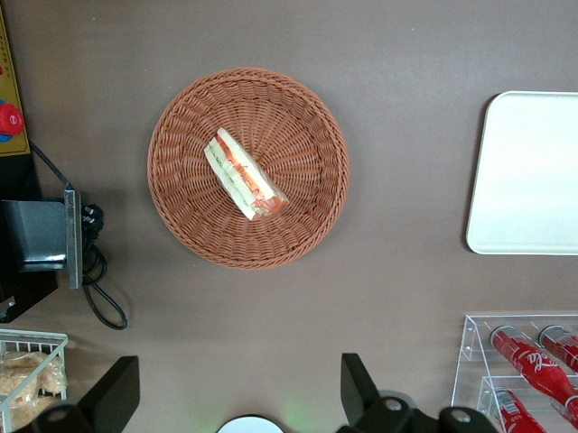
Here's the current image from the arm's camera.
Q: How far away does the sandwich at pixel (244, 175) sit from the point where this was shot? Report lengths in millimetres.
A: 463
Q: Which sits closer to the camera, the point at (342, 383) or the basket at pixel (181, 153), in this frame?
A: point at (342, 383)
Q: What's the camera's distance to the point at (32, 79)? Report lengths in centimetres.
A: 51.9
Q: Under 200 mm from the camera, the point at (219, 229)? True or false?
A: False
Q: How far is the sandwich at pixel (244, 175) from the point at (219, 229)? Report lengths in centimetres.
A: 14.2
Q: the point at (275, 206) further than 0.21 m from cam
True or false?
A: True
